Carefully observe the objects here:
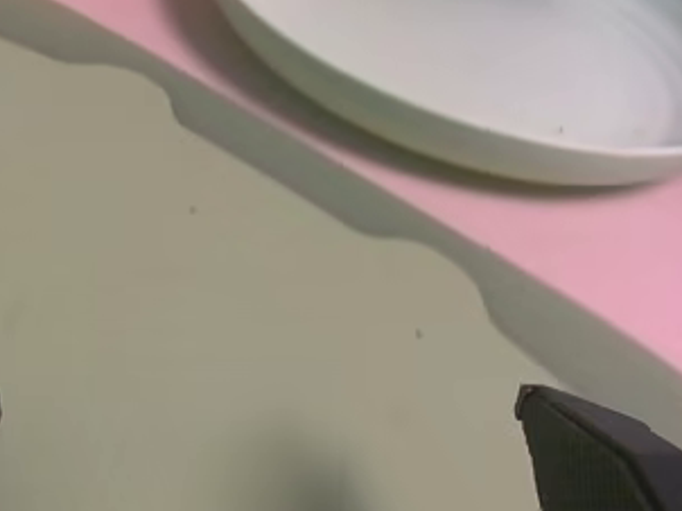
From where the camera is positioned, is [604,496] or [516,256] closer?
[604,496]

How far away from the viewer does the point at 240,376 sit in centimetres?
19.5

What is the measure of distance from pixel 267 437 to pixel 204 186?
0.273ft

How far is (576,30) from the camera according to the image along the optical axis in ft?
1.177

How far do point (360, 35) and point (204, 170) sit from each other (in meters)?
0.099

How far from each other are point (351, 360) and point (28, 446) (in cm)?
7.7

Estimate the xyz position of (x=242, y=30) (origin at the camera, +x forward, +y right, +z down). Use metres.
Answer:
(0.282, -0.031, -0.069)

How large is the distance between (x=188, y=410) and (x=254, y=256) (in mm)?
53

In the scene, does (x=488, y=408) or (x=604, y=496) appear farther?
(x=488, y=408)

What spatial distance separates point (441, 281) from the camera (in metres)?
0.239

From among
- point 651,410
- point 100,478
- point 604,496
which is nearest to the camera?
point 604,496

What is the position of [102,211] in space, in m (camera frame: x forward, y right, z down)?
(0.222, -0.060, -0.011)

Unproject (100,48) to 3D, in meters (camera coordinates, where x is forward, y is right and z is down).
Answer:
(0.279, -0.075, -0.065)

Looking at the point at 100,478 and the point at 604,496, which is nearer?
the point at 604,496

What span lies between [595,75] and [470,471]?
18.8 cm

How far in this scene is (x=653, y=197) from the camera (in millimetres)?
294

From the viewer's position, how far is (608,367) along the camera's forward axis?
23.2 centimetres

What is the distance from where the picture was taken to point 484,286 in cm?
24.3

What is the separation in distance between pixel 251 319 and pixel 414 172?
8.6cm

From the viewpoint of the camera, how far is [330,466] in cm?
18.3

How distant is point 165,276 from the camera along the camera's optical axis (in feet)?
0.695

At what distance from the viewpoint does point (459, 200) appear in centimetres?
26.9

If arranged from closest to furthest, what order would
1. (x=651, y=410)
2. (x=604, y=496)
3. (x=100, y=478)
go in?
1. (x=604, y=496)
2. (x=100, y=478)
3. (x=651, y=410)
